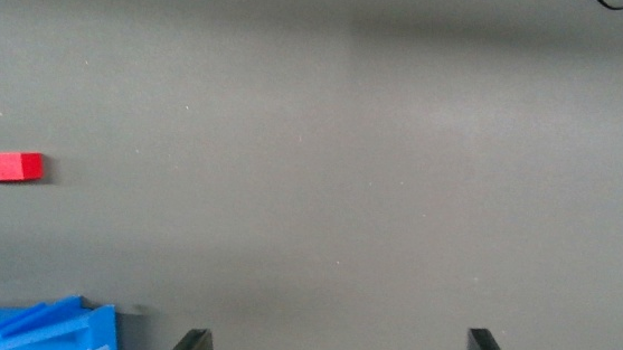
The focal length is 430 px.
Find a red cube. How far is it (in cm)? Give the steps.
Position in the image: (17, 167)
Endpoints: (21, 152), (21, 180)
Size in the image = 180 − 152 = 28 px
True size ≈ 3.7 cm
Distance from the camera = focal length × true size ÷ size in the image = 430 × 3.7 ÷ 28 = 56.8 cm
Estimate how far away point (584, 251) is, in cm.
58.8
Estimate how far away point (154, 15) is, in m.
0.573
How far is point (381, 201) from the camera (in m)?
0.588
